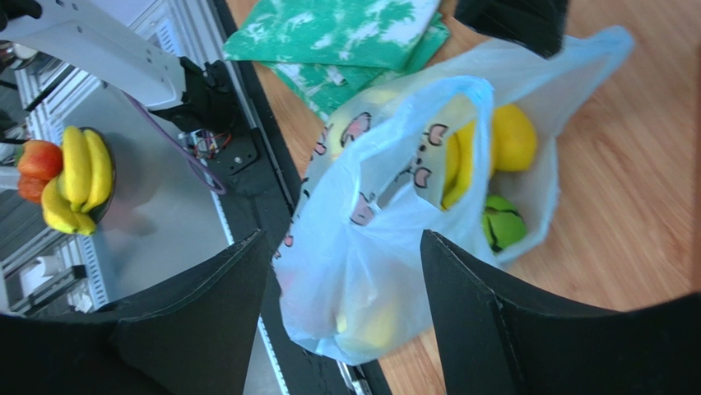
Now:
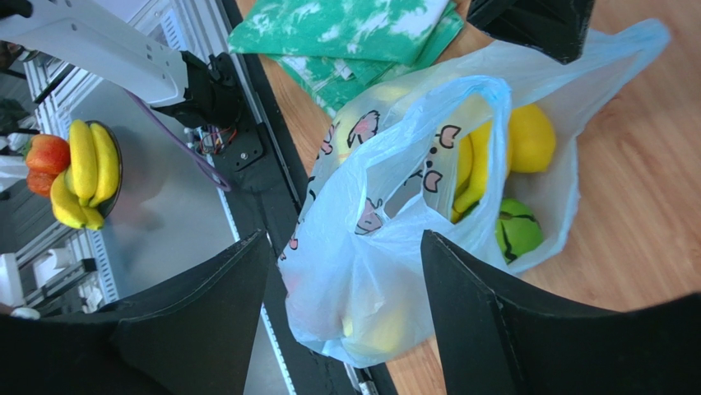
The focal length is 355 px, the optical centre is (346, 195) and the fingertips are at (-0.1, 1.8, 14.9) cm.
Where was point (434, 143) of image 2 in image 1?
[423, 141]
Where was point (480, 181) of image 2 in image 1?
[466, 177]
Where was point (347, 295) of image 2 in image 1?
[341, 290]
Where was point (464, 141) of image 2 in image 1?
[451, 140]
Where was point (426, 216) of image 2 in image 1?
[417, 205]
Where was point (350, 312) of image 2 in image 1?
[344, 307]
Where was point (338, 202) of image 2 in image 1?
[333, 196]
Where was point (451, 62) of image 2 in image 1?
[438, 66]
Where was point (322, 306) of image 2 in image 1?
[317, 302]
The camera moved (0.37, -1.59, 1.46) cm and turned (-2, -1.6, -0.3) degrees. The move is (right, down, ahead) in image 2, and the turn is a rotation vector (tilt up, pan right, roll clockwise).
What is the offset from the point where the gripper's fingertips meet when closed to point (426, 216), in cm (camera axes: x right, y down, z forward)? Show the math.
In image 1: (417, 205)
Lens distortion: small
With the camera's turn undone = (417, 205) rotated by (2, 1.6, 0.3) degrees = (427, 193)
Shift in y = 193 - 216 = -23 px
Pixels from centre = 193 - 195 = -2 px
Depth = (focal length × move down - pixels from centre × move ahead) / shift = (355 × (-1.59) - (-2) × 1.46) / (-23) = (-564.45 - (-2.92)) / (-23) = -561.53 / (-23) = 24.4 cm
Right of the camera = (x - centre x) × depth / focal length = (426 - 346) × 24.4 / 355 = 5.5 cm
Down from the camera = (y - centre y) × depth / focal length = (216 - 195) × 24.4 / 355 = 1.4 cm
From the fingertips = (right, down, depth) - fingertips = (5.5, 1.4, 24.4) - (-0.1, 1.8, 14.9) = (5.6, -0.4, 9.5) cm
Would closing now pinch that exact spot? no
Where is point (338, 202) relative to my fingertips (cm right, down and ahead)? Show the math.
In image 1: (333, 196)
Lens distortion: small
With the camera's turn undone = (333, 196) rotated by (2, 1.6, 0.3) degrees = (343, 184)
Shift in y = 184 - 202 = -18 px
Pixels from centre = 184 - 195 = -11 px
Depth = (focal length × move down - pixels from centre × move ahead) / shift = (355 × (-1.59) - (-11) × 1.46) / (-18) = (-564.45 - (-16.06)) / (-18) = -548.39 / (-18) = 30.5 cm
Right of the camera = (x - centre x) × depth / focal length = (338 - 346) × 30.5 / 355 = -0.7 cm
Down from the camera = (y - centre y) × depth / focal length = (202 - 195) × 30.5 / 355 = 0.6 cm
From the fingertips = (right, down, depth) - fingertips = (-0.7, 0.6, 30.5) - (-0.1, 1.8, 14.9) = (-0.6, -1.2, 15.6) cm
Would closing now pinch that exact spot? no
